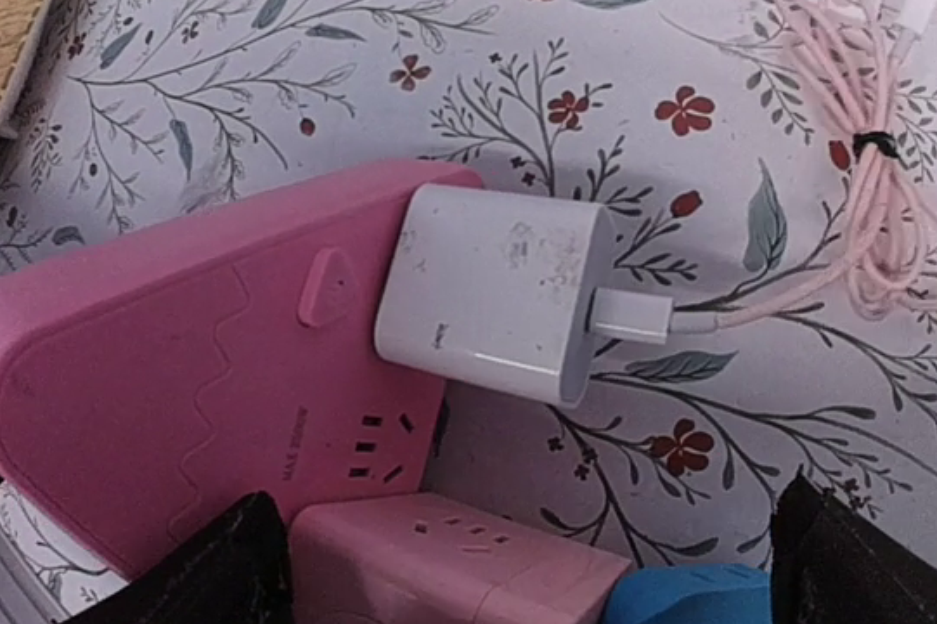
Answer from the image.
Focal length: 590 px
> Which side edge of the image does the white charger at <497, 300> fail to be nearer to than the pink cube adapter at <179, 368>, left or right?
left
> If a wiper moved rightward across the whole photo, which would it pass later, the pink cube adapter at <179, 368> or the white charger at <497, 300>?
the white charger
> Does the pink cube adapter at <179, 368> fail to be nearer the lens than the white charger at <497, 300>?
no
